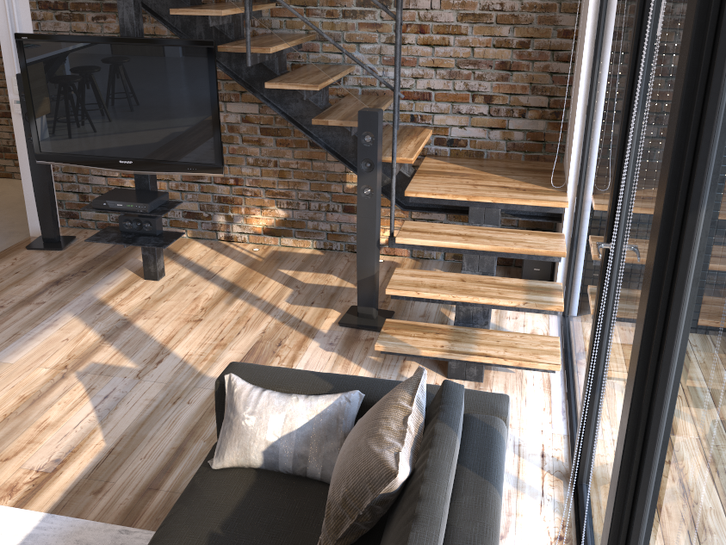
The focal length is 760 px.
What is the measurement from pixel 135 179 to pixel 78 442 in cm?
191

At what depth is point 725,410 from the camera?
47.0 inches

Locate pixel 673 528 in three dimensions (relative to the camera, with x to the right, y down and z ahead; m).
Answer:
(0.59, 0.49, 1.46)

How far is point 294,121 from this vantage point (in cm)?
462

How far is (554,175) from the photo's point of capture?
4.58 metres

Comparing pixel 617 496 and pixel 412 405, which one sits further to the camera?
pixel 412 405

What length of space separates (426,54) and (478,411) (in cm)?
298

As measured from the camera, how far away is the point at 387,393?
8.30 feet

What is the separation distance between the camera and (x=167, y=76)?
4203mm

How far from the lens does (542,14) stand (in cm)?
457

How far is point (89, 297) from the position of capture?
463 centimetres

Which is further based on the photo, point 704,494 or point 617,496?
point 617,496

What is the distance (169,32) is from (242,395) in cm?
341

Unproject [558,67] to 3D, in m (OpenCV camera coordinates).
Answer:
(1.20, -1.25, 4.66)

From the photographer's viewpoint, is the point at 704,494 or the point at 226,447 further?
the point at 226,447

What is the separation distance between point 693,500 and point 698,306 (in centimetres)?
35

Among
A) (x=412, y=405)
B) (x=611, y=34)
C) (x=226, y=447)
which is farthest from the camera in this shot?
(x=611, y=34)

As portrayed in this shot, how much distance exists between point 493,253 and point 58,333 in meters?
2.40

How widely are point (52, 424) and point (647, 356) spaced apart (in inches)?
104

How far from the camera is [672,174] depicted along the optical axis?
1535 mm

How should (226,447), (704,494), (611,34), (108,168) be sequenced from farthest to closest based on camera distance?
(108,168)
(611,34)
(226,447)
(704,494)

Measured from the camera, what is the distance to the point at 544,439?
331 cm

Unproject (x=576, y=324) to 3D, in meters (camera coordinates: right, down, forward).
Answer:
(1.03, 0.25, 3.69)
